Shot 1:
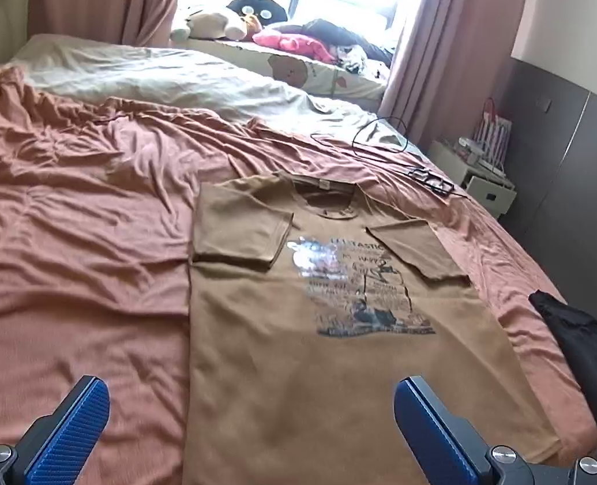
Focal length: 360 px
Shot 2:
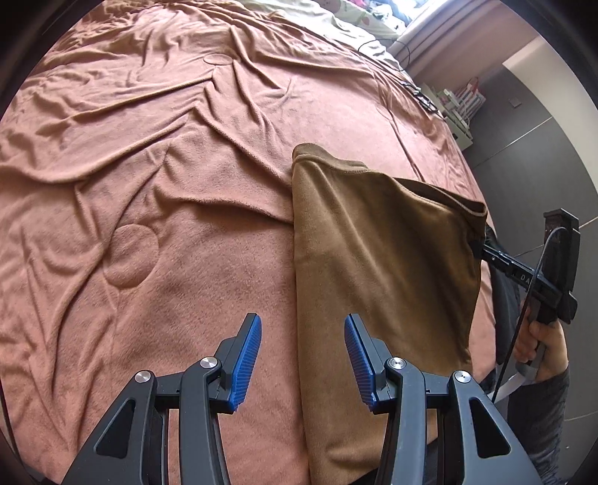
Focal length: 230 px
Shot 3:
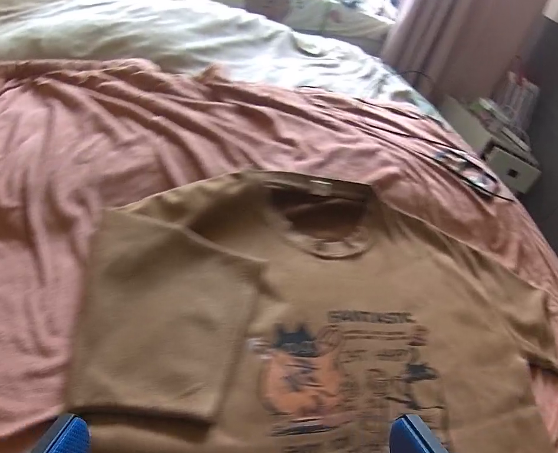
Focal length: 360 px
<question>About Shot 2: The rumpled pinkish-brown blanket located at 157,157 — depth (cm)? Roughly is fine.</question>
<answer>17cm</answer>
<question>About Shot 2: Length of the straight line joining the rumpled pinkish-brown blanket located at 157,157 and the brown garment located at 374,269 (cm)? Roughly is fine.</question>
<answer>23cm</answer>
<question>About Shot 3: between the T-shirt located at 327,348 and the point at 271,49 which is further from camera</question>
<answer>the point at 271,49</answer>
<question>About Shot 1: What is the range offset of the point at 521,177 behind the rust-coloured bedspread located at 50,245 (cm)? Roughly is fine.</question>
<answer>131cm</answer>
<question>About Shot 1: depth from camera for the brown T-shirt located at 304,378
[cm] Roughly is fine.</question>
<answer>37cm</answer>
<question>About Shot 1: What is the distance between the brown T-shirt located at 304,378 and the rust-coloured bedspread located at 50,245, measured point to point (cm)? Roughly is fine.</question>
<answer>40cm</answer>
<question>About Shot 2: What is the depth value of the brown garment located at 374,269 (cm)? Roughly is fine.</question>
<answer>21cm</answer>
